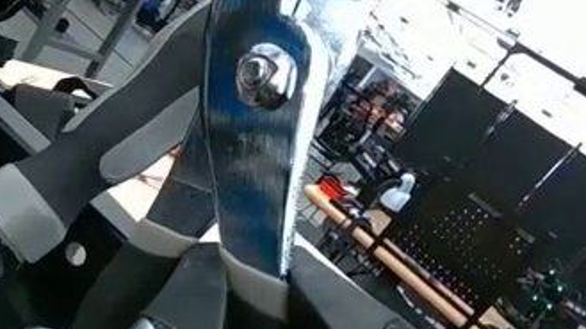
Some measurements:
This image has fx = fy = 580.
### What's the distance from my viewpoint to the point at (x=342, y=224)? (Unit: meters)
2.421 meters, roughly.

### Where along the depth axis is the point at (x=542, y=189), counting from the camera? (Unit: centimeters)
Looks like 380.0 centimeters.

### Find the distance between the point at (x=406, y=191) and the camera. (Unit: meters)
2.417 meters or so.

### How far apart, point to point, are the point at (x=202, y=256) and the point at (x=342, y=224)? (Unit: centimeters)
Somewhere around 234.6 centimeters.

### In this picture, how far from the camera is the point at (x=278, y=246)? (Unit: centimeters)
The camera is 9.2 centimeters from the point at (x=278, y=246).

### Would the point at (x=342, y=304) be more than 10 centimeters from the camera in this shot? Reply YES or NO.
NO

